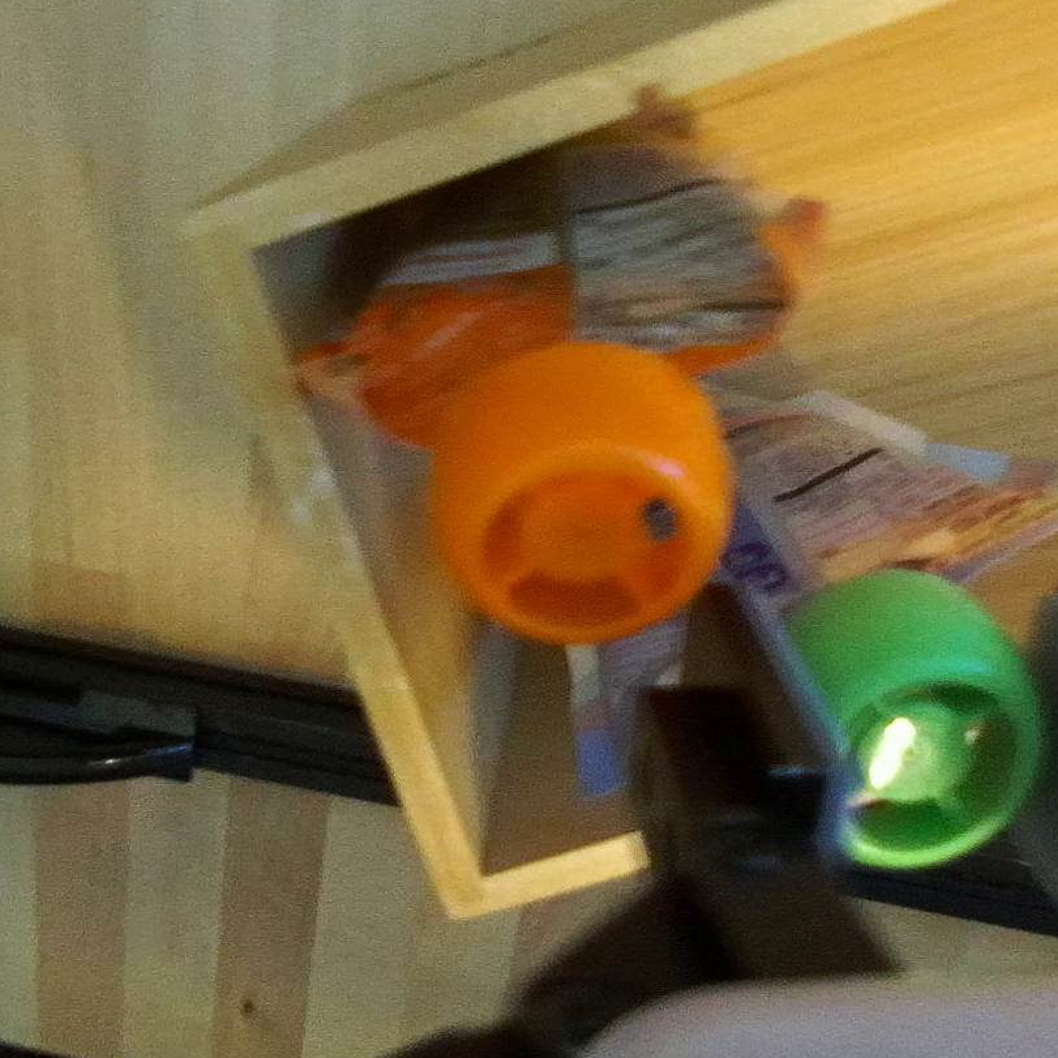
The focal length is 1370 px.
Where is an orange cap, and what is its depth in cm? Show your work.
Location: (583, 483)
Edges: (431, 492), (731, 492)
Size in the image = 731 − 431 = 300 px
Physical size ≈ 3.1 cm
Depth = focal length × physical size / size in the image = 1370 × 3.1 / 300 = 14.2 cm
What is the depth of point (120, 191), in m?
0.310
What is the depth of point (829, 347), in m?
0.288
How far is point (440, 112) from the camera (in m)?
0.199
